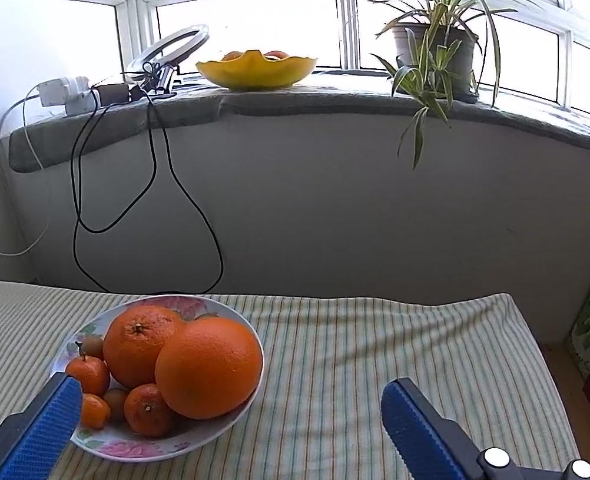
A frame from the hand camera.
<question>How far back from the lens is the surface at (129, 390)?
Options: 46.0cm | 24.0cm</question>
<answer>24.0cm</answer>
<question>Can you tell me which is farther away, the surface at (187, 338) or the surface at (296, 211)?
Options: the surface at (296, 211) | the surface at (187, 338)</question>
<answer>the surface at (296, 211)</answer>
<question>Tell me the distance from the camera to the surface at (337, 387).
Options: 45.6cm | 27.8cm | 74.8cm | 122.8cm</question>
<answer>27.8cm</answer>
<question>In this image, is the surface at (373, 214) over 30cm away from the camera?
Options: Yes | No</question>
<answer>Yes</answer>
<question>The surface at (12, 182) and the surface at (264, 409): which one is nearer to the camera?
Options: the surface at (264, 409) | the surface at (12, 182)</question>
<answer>the surface at (264, 409)</answer>
